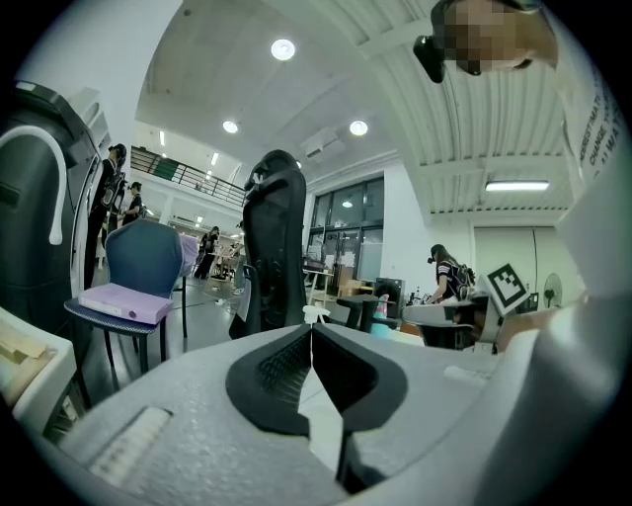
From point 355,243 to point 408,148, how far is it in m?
3.53

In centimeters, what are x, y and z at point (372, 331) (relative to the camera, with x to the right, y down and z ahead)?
(20.6, 27.6, 45.1)

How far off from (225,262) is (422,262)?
15.658 feet

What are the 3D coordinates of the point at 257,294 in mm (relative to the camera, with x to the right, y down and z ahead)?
(-198, 156, 508)

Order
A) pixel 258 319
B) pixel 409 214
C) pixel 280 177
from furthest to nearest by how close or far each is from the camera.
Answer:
pixel 409 214
pixel 258 319
pixel 280 177

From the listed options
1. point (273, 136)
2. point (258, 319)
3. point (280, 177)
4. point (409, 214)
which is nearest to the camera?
point (280, 177)

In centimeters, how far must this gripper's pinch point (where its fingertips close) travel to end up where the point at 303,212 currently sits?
34.3

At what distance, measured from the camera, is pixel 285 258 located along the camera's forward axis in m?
0.44

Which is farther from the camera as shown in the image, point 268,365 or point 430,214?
point 430,214

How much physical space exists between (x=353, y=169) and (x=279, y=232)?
5242mm

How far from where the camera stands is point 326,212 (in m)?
5.93

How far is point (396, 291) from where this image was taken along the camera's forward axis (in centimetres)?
275.0

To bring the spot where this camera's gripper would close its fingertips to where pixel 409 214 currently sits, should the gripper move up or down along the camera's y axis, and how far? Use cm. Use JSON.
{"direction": "up", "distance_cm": 99.4}

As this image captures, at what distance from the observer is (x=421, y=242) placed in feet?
10.36

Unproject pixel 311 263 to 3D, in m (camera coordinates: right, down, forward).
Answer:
(-0.011, 0.192, 2.246)

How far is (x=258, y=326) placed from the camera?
0.48 metres

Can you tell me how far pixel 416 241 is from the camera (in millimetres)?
3248

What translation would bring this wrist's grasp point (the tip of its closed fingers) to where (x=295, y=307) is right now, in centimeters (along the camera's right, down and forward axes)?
(-5.9, 12.5, 33.6)

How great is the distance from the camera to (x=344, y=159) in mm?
4644

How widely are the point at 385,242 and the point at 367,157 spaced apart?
2.93 metres

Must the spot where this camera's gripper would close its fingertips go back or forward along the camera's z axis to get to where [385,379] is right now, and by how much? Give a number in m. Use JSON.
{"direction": "back", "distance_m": 0.066}

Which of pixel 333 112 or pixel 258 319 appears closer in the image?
pixel 258 319

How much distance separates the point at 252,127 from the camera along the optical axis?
367.3 centimetres

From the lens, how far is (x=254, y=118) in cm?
333.6

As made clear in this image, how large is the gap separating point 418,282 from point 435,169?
2444 mm

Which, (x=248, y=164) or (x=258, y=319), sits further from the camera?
(x=248, y=164)

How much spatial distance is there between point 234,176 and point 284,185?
5997 millimetres
